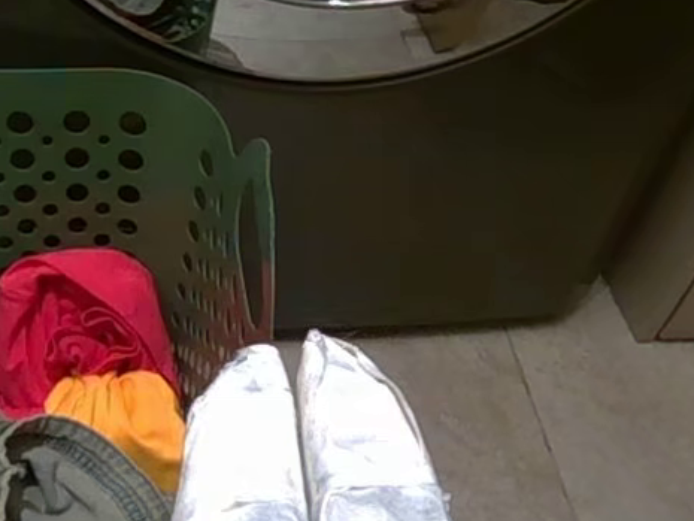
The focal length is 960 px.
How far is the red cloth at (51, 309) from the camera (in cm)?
76.6
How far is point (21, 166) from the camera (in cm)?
73.5
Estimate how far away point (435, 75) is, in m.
0.722
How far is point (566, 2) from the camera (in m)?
0.676
